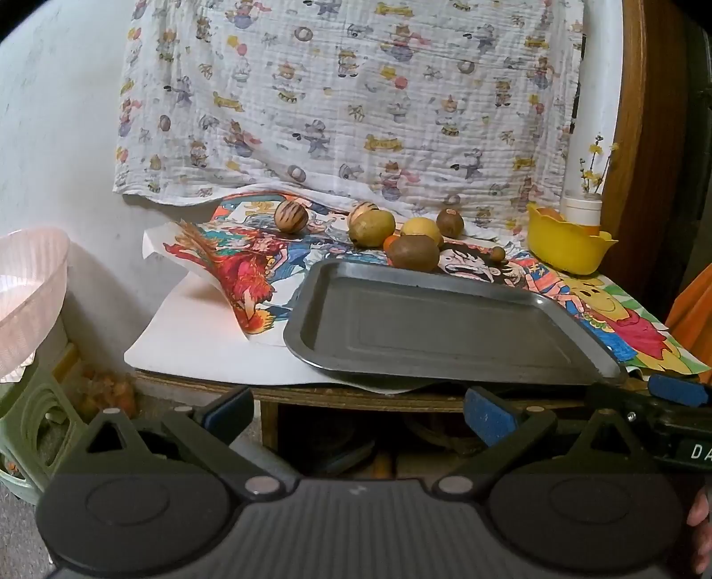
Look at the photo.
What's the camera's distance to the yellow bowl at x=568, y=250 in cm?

Around 53.2 centimetres.

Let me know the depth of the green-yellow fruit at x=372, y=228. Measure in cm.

Around 45.3 centimetres.

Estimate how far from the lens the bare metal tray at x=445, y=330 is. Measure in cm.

Around 30.0 centimetres.

